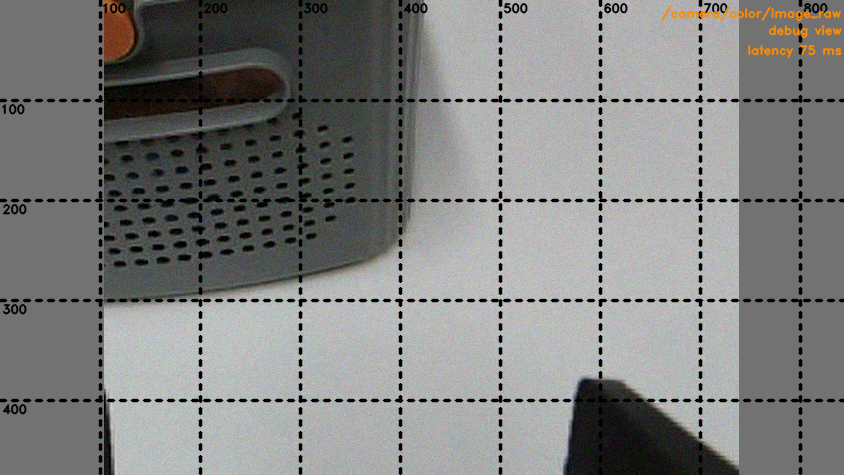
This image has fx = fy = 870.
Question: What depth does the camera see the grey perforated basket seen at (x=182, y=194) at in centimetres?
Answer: 37.4 centimeters.

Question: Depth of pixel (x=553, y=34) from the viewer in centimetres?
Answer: 57.8 centimeters.

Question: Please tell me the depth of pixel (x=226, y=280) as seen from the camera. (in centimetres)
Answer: 42.9 centimeters.

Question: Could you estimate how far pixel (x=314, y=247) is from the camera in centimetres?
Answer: 42.7 centimeters.

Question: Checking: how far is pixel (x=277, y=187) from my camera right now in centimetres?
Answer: 38.5 centimeters.

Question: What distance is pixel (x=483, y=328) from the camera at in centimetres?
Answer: 43.2 centimeters.

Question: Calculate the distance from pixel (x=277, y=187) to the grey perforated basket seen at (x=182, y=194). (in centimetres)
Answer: 4.2 centimeters.

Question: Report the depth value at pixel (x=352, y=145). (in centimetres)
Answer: 37.9 centimeters.

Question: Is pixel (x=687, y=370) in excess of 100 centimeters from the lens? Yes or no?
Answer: No.

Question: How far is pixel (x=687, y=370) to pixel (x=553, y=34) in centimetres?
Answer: 25.4 centimeters.

